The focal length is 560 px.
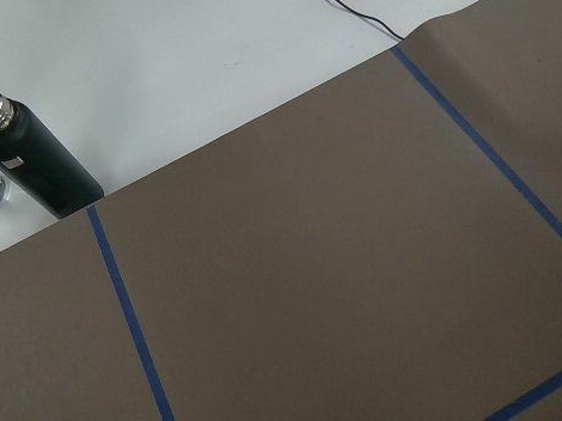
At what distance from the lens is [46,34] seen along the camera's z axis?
3.106 ft

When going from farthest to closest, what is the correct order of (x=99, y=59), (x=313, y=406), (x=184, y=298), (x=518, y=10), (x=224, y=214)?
(x=99, y=59) → (x=518, y=10) → (x=224, y=214) → (x=184, y=298) → (x=313, y=406)

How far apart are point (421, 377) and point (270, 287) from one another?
0.16 metres

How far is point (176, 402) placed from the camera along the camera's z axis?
50.8 centimetres

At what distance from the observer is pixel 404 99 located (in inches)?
24.48

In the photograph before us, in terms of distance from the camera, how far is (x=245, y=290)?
54.8cm

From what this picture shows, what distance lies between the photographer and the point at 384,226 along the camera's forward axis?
552 mm

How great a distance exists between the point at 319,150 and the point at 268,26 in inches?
13.45

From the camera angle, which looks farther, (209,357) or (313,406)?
(209,357)

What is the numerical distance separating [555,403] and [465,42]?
0.41 m

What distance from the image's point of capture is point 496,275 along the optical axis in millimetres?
506

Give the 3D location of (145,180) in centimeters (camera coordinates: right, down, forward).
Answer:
(-15.3, -3.4, 63.6)

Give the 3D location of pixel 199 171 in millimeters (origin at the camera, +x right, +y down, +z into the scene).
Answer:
(-92, -43, 627)

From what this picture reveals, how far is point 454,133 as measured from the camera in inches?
23.17

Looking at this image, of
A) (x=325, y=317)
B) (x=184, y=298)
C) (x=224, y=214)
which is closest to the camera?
(x=325, y=317)

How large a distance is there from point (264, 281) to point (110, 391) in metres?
0.18

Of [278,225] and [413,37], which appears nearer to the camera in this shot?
[278,225]

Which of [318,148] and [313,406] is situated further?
[318,148]

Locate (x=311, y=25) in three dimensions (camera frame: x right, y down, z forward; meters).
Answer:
(0.047, -0.282, 0.851)

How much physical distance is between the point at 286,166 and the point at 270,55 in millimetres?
293

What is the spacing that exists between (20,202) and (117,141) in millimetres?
154

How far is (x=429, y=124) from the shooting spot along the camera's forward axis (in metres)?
0.60

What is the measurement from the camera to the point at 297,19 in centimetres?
86.3
